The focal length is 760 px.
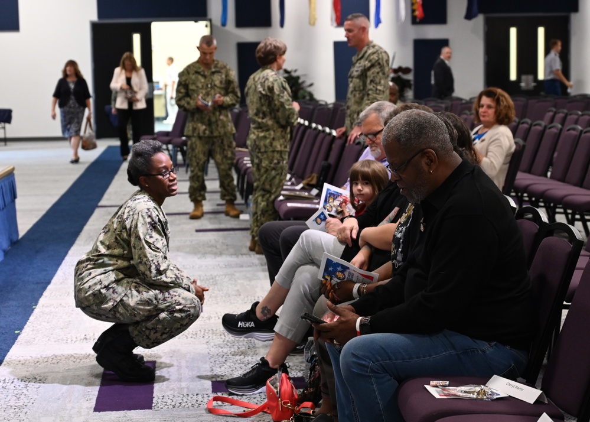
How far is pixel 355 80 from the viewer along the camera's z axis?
596 cm

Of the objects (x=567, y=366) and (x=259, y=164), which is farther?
(x=259, y=164)

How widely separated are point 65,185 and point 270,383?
8.05m

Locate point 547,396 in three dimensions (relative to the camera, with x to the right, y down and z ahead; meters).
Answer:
(0.70, 0.51, 2.09)

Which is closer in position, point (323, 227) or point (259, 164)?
point (323, 227)

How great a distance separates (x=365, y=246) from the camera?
3082 millimetres

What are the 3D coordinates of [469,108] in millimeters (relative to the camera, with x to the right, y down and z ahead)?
(2810, -1653, 12250)

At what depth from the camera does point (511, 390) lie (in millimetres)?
2045

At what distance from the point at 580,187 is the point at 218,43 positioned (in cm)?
1338

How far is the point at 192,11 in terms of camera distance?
17906mm

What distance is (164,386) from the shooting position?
3.33m

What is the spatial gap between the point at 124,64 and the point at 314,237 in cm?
1042

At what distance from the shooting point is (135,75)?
43.2ft

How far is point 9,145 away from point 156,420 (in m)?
15.7

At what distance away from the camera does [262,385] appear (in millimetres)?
3225

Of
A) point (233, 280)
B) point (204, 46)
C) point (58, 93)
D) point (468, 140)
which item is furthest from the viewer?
point (58, 93)

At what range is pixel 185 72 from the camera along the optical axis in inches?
300

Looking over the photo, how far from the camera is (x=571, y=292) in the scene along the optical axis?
2.95 metres

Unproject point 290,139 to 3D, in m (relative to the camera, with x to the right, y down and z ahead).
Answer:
(-0.04, -0.56, 6.00)

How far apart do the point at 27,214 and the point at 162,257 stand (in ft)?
17.6

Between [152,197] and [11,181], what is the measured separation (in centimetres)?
351

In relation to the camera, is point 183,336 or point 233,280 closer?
point 183,336

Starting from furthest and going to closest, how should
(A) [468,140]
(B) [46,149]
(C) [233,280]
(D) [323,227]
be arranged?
1. (B) [46,149]
2. (C) [233,280]
3. (D) [323,227]
4. (A) [468,140]
